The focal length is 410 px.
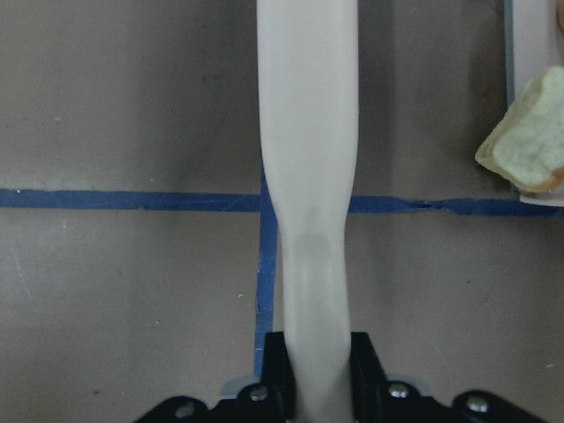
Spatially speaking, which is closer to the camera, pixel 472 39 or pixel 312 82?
pixel 312 82

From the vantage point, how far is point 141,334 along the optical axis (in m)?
0.232

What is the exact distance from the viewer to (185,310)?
233mm

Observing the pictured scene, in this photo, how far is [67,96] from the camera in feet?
0.722

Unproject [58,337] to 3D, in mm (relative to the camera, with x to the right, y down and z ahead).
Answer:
(-124, 70, 229)

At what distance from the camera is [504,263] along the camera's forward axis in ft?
0.808

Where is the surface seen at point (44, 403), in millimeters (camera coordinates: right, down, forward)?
(-133, 108, 231)

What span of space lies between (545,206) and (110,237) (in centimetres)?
25.4

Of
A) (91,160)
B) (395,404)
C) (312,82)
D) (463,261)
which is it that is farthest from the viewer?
(463,261)

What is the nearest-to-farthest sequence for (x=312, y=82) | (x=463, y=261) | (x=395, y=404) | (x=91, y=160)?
(x=395, y=404) → (x=312, y=82) → (x=91, y=160) → (x=463, y=261)

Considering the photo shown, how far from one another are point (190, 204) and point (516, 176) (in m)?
0.176

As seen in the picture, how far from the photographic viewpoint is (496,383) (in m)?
0.252

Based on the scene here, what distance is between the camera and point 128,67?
0.221 meters

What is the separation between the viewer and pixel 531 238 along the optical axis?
247 millimetres

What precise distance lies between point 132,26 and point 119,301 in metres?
0.150

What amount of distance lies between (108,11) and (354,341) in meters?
0.205

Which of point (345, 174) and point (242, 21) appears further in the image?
point (242, 21)

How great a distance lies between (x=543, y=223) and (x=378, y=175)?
10.6 centimetres

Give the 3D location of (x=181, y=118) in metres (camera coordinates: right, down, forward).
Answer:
(-0.055, -0.051, 0.225)

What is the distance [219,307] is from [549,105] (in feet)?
0.661

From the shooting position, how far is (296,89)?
0.152m

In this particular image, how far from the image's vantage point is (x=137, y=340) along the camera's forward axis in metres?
0.232
